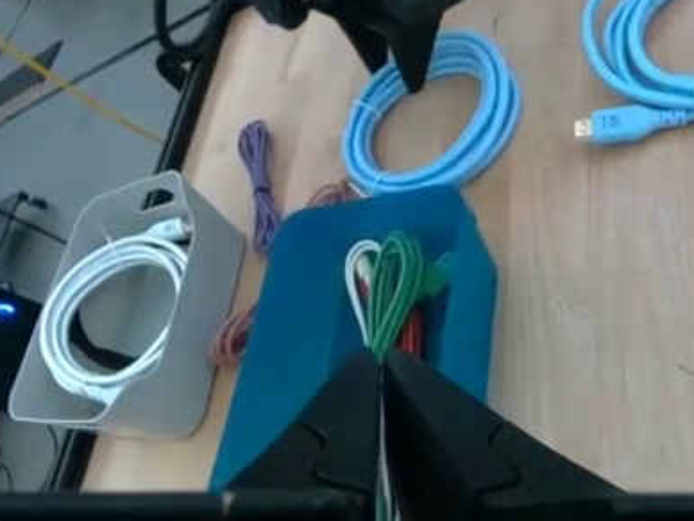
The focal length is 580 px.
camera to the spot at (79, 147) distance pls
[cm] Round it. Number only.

302

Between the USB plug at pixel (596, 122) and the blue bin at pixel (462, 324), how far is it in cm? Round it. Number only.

14

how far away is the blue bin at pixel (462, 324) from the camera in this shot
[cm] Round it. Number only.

28

